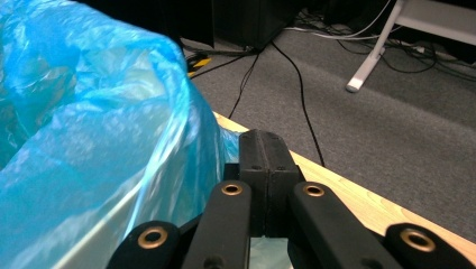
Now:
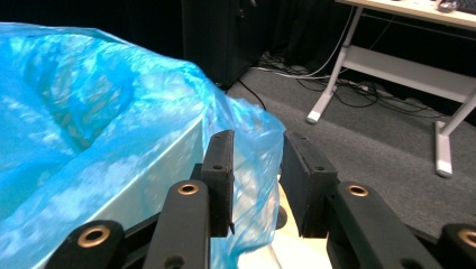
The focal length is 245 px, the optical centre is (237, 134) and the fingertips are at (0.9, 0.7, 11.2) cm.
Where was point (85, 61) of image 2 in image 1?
[17, 27]
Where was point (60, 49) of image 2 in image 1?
out of view
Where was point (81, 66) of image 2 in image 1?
[12, 36]
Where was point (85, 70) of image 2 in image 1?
[17, 42]
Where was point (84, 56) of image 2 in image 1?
[15, 19]
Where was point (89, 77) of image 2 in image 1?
[21, 55]
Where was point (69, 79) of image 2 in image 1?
[2, 55]
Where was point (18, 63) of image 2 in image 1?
out of view
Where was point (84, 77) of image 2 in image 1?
[16, 55]
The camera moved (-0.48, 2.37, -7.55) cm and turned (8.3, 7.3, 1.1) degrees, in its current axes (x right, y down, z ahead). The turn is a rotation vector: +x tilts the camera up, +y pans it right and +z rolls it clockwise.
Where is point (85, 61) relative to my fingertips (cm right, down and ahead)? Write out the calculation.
Match in image 1: (17, 27)
Lens distortion: small
Without the rotation = (17, 27) rotated by (-8.3, -7.3, -1.1) degrees = (-34, 61)
Shift in x = -34 − 85 = -119 px
Pixels from centre = -34 − 237 = -271 px
Depth = (focal length × move right − pixels from centre × move ahead) / shift = (245 × (-0.48) − (-271) × (-7.55)) / (-119) = (-117.6 − 2046.05) / (-119) = -2163.65 / (-119) = 18.2 cm
Right of the camera = (x − centre x) × depth / focal length = (85 − 237) × 18.2 / 245 = -11.3 cm
Down from the camera = (y − centre y) × depth / focal length = (61 − 134) × 18.2 / 245 = -5.4 cm
Offset = (right, down, depth) − fingertips = (-11.3, -5.4, 18.2) − (0.9, 0.7, 11.2) = (-12.2, -6.1, 7.0) cm
Between the fingers? no
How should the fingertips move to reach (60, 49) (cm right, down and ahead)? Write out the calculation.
Match in image 1: out of view, so can't triangulate
Estimated depth ≈ 18.9 cm
Right of the camera ≈ -13.9 cm
Down from the camera ≈ -6.6 cm
Offset = (right, down, depth) − fingertips = (-13.9, -6.6, 18.9) − (0.9, 0.7, 11.2) = (-14.8, -7.3, 7.7) cm
Between the fingers? no
